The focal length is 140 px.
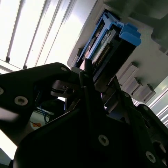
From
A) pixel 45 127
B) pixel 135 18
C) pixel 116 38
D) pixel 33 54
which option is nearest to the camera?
pixel 45 127

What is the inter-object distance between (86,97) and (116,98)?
0.042m

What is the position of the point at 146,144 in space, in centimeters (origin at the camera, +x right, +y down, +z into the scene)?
(3.4, 3.3, 7.4)

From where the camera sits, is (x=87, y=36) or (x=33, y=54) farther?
(x=33, y=54)

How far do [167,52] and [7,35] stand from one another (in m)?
0.316

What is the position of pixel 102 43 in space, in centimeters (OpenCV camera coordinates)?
(2.0, -4.3, 14.8)

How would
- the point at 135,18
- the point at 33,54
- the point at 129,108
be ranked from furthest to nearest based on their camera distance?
1. the point at 33,54
2. the point at 135,18
3. the point at 129,108

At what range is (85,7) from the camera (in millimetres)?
247

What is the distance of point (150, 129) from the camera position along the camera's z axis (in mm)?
105

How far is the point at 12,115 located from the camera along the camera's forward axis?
66 mm

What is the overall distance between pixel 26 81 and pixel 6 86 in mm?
12

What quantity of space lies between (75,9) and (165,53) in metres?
0.183

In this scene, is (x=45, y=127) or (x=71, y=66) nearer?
(x=45, y=127)

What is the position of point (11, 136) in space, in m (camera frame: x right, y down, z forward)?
(-0.034, 0.024, 0.065)

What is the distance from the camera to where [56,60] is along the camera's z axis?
1.004 ft

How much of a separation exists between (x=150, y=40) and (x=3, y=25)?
11.35 inches

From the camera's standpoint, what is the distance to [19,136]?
6.6 cm

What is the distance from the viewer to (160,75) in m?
0.299

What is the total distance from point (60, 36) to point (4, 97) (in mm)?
232

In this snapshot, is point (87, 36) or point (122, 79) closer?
point (87, 36)

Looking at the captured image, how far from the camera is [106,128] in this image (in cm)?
7.4

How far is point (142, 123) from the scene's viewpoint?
8.8 cm

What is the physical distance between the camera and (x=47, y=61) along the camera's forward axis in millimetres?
309
